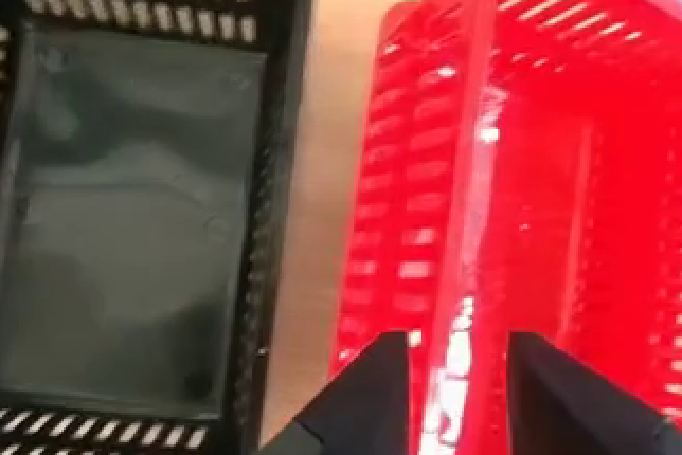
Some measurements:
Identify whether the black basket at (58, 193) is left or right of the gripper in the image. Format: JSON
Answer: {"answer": "left"}
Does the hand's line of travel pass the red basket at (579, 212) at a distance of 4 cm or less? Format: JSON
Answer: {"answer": false}
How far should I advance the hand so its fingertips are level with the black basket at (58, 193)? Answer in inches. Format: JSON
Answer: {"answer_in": 5.2}
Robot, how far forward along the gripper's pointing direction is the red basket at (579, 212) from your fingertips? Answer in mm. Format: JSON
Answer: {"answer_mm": 130}
